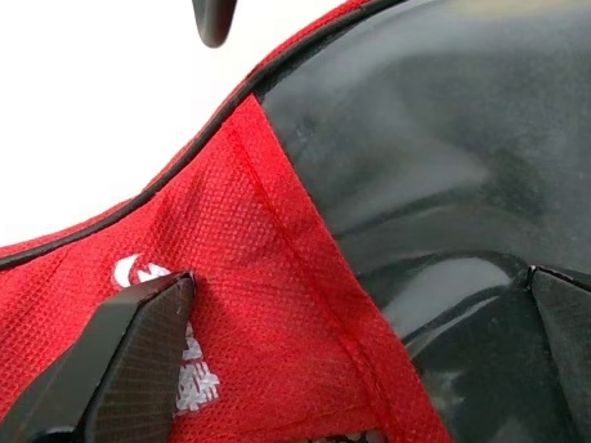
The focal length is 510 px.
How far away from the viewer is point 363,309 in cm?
9.7

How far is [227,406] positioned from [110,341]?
0.102ft

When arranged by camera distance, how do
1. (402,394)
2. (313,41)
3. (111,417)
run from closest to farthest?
(111,417) < (402,394) < (313,41)

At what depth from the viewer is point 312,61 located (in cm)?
12.0

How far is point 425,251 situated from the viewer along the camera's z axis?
10.5cm

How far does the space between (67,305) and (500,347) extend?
8.7cm

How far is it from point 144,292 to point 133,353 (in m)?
0.015

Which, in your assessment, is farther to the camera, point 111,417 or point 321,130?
point 321,130

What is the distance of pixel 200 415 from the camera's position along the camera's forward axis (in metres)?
0.092

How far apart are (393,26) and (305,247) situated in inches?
2.32

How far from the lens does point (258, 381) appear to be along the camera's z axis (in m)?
0.095

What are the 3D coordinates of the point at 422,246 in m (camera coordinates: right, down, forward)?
(0.027, 0.005, 0.106)

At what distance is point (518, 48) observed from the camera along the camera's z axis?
4.62 inches

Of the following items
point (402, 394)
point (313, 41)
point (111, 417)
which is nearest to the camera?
point (111, 417)

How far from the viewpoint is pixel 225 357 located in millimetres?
99

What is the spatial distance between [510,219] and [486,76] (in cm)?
3.4

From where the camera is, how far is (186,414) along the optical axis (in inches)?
3.65

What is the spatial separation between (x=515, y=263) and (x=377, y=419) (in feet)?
0.140

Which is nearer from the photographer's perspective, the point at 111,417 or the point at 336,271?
the point at 111,417

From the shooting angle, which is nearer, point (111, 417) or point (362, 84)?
point (111, 417)

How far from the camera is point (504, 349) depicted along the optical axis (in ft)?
0.316

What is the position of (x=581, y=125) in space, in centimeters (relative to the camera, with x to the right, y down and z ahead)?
(6.4, -2.2, 11.3)

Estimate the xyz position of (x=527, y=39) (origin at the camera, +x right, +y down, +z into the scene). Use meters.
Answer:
(0.054, -0.042, 0.118)
